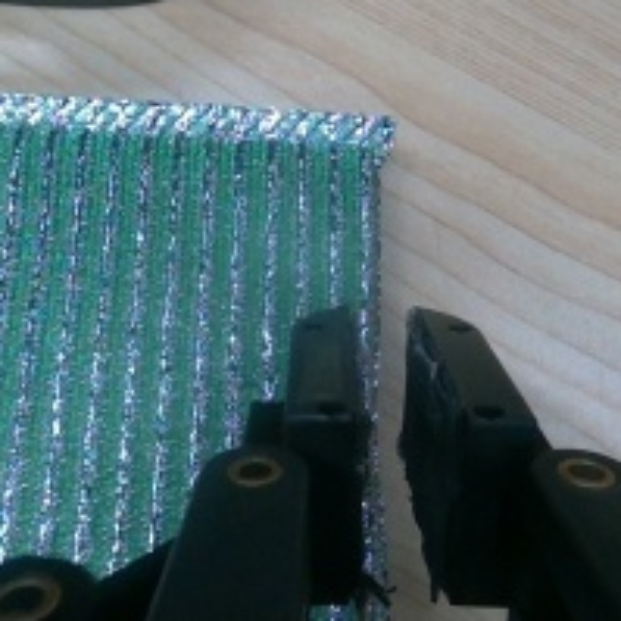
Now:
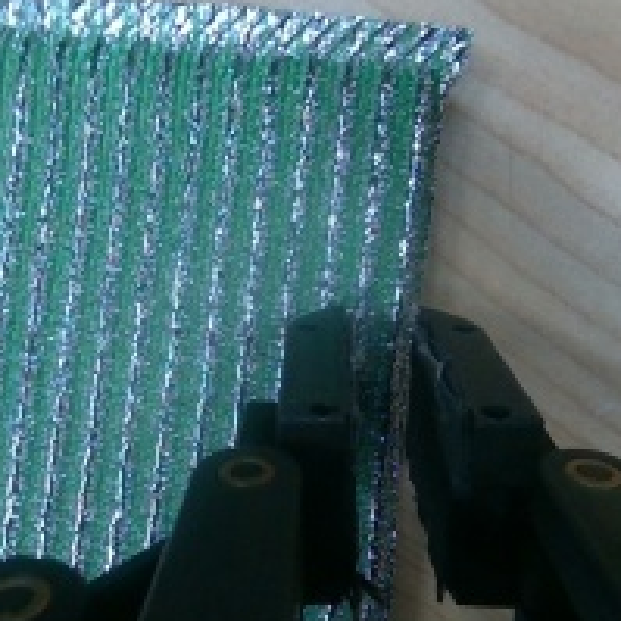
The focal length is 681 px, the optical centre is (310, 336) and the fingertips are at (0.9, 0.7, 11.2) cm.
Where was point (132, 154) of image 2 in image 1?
[119, 218]
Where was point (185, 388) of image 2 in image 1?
[178, 421]
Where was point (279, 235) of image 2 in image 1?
[255, 279]
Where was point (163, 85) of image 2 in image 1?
[145, 162]
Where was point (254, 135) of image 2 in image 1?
[227, 199]
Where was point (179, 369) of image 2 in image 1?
[171, 403]
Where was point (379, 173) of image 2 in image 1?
[336, 224]
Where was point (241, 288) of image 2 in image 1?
[225, 326]
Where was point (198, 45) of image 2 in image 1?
[172, 132]
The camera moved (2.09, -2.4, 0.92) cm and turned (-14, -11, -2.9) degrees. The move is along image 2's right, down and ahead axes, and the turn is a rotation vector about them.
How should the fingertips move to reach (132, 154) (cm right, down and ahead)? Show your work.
Match in image 1: (119, 218)
Lens distortion: small
With the camera's turn undone = (119, 218) rotated by (14, 11, 2.9) degrees = (257, 36)
Parallax in x = 257 - 132 = 125 px
Pixels from centre = 257 - 310 = -53 px
Depth = (focal length × move right - pixels from centre × move ahead) / parallax = (681 × 2.09 - (-53) × 0.92) / 125 = (1423.29 - (-48.76)) / 125 = 1472.05 / 125 = 11.8 cm
Right of the camera = (x - centre x) × depth / focal length = (132 - 310) × 11.8 / 681 = -3.1 cm
Down from the camera = (y - centre y) × depth / focal length = (154 - 336) × 11.8 / 681 = -3.2 cm
Offset = (right, down, depth) - fingertips = (-3.1, -3.2, 11.8) - (0.9, 0.7, 11.2) = (-4.0, -3.9, 0.6) cm
Is that point where the fingertips would close? no
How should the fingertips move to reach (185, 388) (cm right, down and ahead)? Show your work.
Match in image 1: (178, 421)
Lens distortion: small
With the camera's turn undone = (178, 421) rotated by (14, 11, 2.9) degrees = (311, 250)
Parallax in y = 250 - 388 = -138 px
Pixels from centre = 250 - 336 = -86 px
Depth = (focal length × move down - pixels from centre × move ahead) / parallax = (681 × (-2.4) - (-86) × 0.92) / (-138) = (-1634.4 - (-79.12)) / (-138) = -1555.28 / (-138) = 11.3 cm
Right of the camera = (x - centre x) × depth / focal length = (185 - 310) × 11.3 / 681 = -2.1 cm
Down from the camera = (y - centre y) × depth / focal length = (388 - 336) × 11.3 / 681 = 0.9 cm
Offset = (right, down, depth) - fingertips = (-2.1, 0.9, 11.3) - (0.9, 0.7, 11.2) = (-3.0, 0.2, 0.1) cm
Is that point where the fingertips would close? maybe
